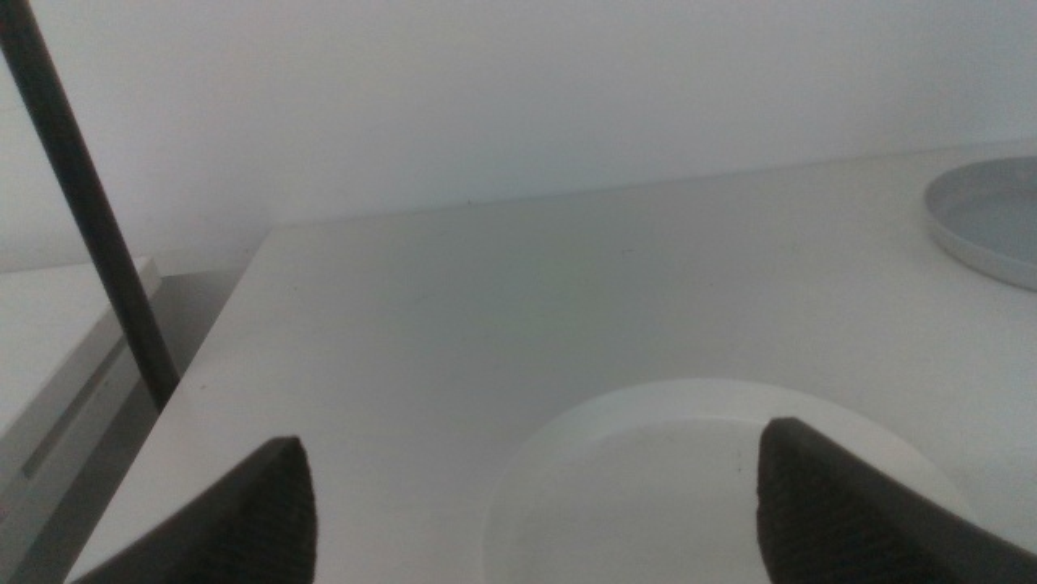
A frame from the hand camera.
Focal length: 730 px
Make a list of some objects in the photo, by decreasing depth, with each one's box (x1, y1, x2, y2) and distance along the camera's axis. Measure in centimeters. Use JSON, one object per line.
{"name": "gray round tray", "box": [925, 157, 1037, 290], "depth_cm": 53.2}
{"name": "black pole", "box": [0, 0, 178, 409], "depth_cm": 35.3}
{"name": "white plate", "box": [483, 380, 972, 584], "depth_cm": 32.9}

